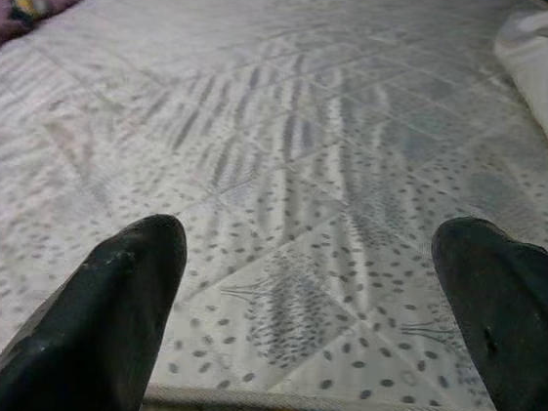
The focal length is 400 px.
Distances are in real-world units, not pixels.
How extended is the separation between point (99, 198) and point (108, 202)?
0.048ft

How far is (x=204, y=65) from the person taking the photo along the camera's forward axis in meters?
0.705

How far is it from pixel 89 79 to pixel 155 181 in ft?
1.107

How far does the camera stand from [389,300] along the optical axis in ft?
1.035

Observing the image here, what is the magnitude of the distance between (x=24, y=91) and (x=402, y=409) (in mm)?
685

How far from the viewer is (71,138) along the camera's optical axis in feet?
1.710

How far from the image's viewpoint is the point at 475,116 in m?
0.565

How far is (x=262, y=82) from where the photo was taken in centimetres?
64.7

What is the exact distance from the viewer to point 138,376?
0.075 m

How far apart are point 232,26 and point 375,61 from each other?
0.345m

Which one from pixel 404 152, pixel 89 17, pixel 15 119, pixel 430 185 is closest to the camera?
pixel 430 185

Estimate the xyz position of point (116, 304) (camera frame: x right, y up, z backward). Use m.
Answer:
(-0.025, -0.016, -0.064)

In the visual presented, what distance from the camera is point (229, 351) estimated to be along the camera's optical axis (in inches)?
11.19

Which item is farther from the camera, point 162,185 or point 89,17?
point 89,17

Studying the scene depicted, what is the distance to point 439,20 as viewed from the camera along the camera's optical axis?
3.027ft

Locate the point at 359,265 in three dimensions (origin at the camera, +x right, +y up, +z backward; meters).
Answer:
(0.075, -0.052, -0.344)

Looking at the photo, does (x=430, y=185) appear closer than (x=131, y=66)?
Yes

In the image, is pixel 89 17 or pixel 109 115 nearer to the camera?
pixel 109 115

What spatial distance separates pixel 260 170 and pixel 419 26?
25.87 inches

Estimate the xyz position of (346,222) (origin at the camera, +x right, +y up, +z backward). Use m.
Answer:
(0.071, -0.017, -0.387)

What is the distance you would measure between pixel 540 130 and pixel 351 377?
1.551ft

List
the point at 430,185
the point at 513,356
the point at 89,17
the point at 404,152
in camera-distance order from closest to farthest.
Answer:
1. the point at 513,356
2. the point at 430,185
3. the point at 404,152
4. the point at 89,17

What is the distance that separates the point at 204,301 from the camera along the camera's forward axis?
318 mm
